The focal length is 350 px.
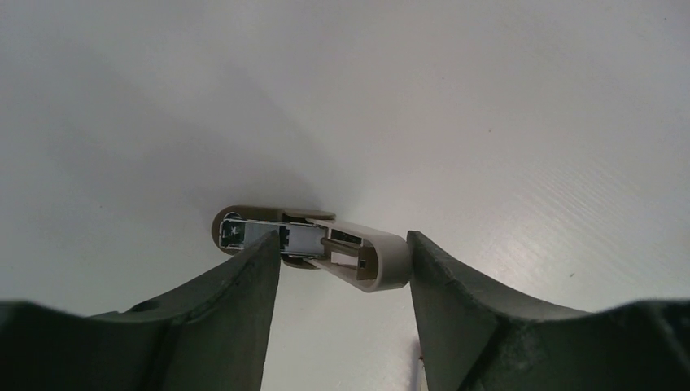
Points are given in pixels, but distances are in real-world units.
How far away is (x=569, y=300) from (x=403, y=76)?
15.9 centimetres

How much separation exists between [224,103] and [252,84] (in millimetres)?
19

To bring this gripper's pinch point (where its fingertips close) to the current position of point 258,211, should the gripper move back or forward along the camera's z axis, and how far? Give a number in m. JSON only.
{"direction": "forward", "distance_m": 0.036}

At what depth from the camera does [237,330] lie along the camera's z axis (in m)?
0.090

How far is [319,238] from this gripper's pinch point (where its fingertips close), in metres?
0.026

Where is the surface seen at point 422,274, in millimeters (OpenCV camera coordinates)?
(25, 25, 117)

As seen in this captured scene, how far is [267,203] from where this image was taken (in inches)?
7.66

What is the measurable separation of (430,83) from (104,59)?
0.179 metres

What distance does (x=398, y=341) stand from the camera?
0.653 ft

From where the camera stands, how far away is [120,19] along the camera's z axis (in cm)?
18.9

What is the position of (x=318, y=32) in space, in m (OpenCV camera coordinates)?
(-0.016, -0.091, 0.192)

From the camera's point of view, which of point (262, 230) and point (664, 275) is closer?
point (262, 230)

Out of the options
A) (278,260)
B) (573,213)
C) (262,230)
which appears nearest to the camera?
(278,260)

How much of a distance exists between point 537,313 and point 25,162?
25.0cm

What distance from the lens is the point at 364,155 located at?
7.67 inches

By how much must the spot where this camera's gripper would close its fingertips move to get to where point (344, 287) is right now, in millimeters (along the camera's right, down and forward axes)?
(0, 33, 48)

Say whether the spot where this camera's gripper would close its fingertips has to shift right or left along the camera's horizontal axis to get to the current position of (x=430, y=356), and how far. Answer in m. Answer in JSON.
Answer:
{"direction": "right", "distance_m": 0.027}

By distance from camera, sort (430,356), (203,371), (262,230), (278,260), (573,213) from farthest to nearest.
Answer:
(573,213) > (262,230) > (278,260) > (430,356) > (203,371)

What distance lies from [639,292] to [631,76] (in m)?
0.124

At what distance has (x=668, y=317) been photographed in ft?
0.109

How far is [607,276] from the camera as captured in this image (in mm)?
201

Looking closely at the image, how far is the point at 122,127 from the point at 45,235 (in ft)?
0.241

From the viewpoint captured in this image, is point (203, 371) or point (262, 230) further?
point (262, 230)

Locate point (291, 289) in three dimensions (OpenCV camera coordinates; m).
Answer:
(-0.032, 0.051, 0.197)

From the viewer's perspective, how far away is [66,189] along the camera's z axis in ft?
0.628

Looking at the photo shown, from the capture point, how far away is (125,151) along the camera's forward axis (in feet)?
0.628
